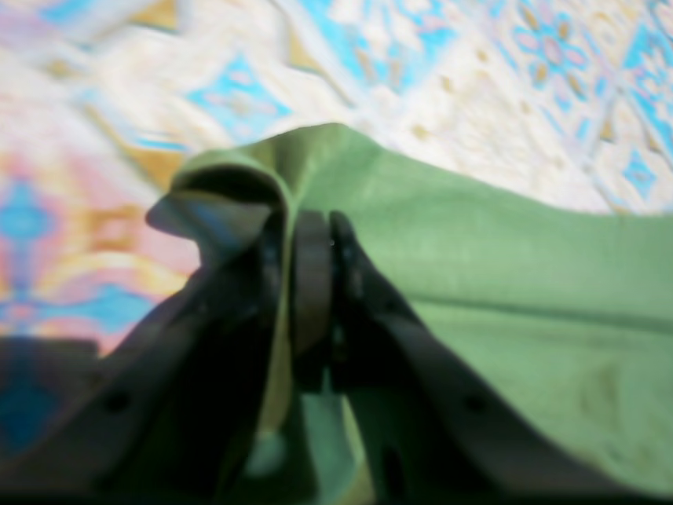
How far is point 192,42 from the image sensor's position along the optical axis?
13.8 cm

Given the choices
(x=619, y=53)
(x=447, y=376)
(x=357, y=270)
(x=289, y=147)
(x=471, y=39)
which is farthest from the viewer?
(x=619, y=53)

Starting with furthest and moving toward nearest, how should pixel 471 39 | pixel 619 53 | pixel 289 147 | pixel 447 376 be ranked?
pixel 619 53 > pixel 471 39 > pixel 289 147 > pixel 447 376

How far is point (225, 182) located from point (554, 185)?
17.3 centimetres

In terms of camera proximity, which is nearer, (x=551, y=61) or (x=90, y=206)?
(x=90, y=206)

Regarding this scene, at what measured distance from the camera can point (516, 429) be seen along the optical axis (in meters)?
0.06

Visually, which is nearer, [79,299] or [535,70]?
[79,299]

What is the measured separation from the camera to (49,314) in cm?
10.5

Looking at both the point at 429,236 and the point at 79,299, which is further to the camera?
the point at 429,236

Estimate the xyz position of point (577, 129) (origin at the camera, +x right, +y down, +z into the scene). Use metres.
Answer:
(0.131, -0.067, 0.245)

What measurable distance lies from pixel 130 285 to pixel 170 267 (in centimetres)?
1.2

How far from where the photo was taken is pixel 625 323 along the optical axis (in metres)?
0.22

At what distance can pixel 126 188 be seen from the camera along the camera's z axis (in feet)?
0.39

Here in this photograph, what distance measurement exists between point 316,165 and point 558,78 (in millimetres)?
181

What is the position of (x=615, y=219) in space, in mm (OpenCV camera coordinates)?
(147, -17, 237)

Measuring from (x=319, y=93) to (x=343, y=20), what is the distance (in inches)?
1.45

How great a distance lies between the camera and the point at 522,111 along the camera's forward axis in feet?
0.73

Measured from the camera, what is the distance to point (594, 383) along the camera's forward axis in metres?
0.20

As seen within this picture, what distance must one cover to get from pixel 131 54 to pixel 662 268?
278mm

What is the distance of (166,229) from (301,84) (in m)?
0.07

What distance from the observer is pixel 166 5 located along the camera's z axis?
0.14 metres

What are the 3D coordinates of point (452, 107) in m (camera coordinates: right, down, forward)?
(0.051, -0.065, 0.196)

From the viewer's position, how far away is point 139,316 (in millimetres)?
116
